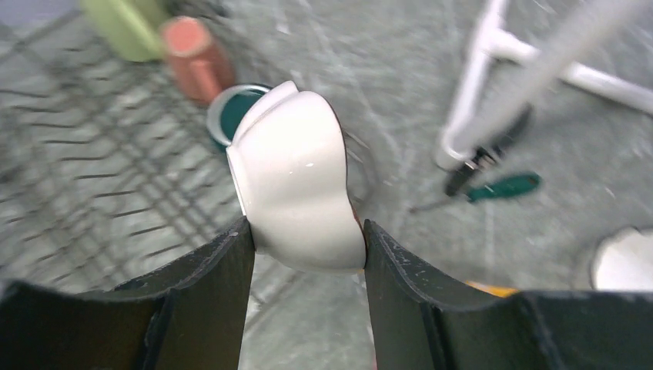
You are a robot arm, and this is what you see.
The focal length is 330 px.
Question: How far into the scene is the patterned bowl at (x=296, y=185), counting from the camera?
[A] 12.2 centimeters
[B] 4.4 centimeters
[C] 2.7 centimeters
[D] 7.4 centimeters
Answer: A

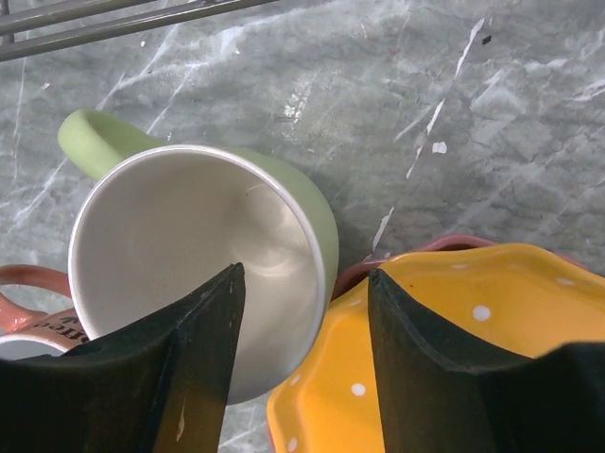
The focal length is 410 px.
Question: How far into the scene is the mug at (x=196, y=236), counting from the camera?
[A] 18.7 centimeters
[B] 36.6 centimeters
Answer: A

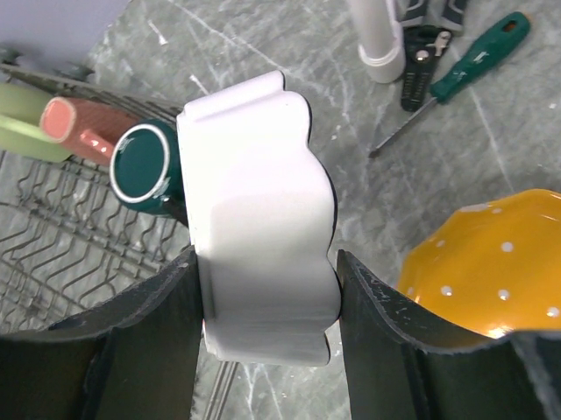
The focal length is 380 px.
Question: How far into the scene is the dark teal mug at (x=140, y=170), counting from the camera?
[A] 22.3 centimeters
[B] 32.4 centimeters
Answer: B

